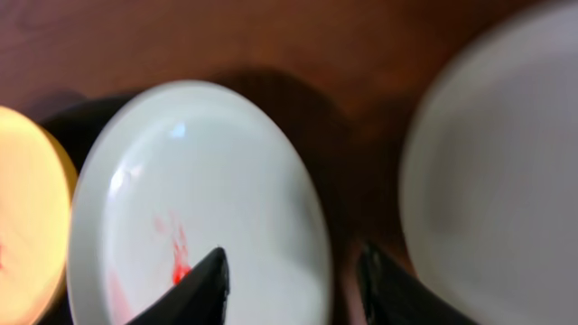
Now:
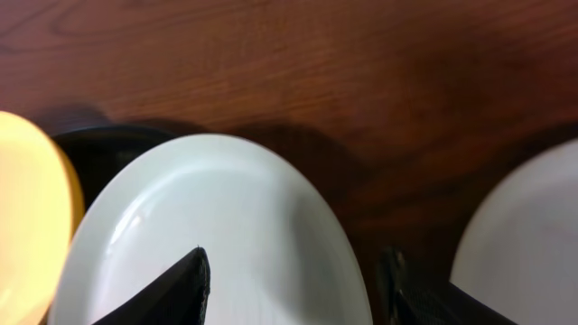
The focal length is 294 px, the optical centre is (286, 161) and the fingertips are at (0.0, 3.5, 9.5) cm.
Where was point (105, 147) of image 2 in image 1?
[87, 125]
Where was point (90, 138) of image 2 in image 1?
[72, 118]
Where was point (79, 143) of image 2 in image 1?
[63, 125]
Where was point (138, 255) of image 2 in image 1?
[134, 211]
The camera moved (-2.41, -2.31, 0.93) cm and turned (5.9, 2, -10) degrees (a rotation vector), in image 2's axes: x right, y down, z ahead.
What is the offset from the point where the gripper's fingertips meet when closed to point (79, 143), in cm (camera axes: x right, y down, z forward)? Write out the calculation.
Match in image 1: (63, 125)
Lens distortion: small
Corrected for the turn = (63, 125) rotated by (-5.9, -2, 10) degrees = (57, 115)
Shift in y = 115 - 143 = -28 px
Pixels from centre = 115 - 161 = -46 px
Depth = (focal length * move down - pixels from centre * move ahead) / shift = (294 * (-2.31) - (-46) * 0.93) / (-28) = (-679.14 - (-42.78)) / (-28) = -636.36 / (-28) = 22.7 cm
Right of the camera = (x - centre x) * depth / focal length = (79 - 286) * 22.7 / 294 = -16.0 cm
Down from the camera = (y - centre y) * depth / focal length = (143 - 161) * 22.7 / 294 = -1.4 cm
From the fingertips = (right, down, depth) - fingertips = (-16.0, -1.4, 22.7) - (0.0, 3.5, 9.5) = (-16.0, -4.9, 13.2) cm
Between the fingers? no
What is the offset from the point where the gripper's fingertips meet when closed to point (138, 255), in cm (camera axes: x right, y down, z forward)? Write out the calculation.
Match in image 1: (134, 211)
Lens distortion: small
Corrected for the turn = (134, 211) rotated by (-5.9, -2, 10) degrees = (108, 215)
Shift in y = 215 - 255 = -40 px
Pixels from centre = 215 - 161 = 54 px
Depth = (focal length * move down - pixels from centre * move ahead) / shift = (294 * (-2.31) - 54 * 0.93) / (-40) = (-679.14 - 50.22) / (-40) = -729.36 / (-40) = 18.2 cm
Right of the camera = (x - centre x) * depth / focal length = (138 - 286) * 18.2 / 294 = -9.2 cm
Down from the camera = (y - centre y) * depth / focal length = (255 - 161) * 18.2 / 294 = 5.8 cm
From the fingertips = (right, down, depth) - fingertips = (-9.2, 5.8, 18.2) - (0.0, 3.5, 9.5) = (-9.2, 2.3, 8.7) cm
Between the fingers? no
